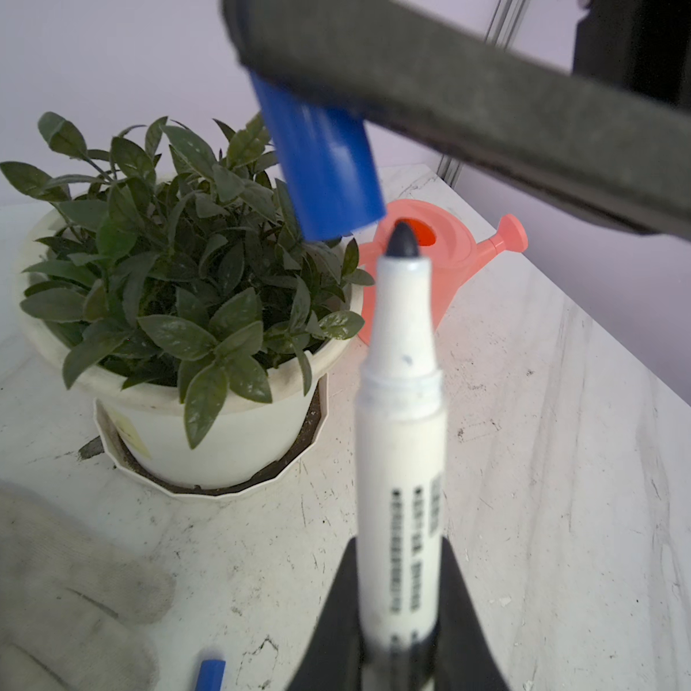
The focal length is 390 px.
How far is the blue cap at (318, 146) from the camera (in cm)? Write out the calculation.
Actual size ≈ 1.3 cm
Edges: (278, 160), (365, 131)
Size in the image = √((365 − 278)² + (160 − 131)²) = 92 px
Depth = focal length × actual size ÷ size in the image = 390 × 1.3 ÷ 92 = 5.5 cm
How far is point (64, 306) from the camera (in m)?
0.139
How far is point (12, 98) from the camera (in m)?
0.325
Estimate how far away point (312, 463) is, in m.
0.312
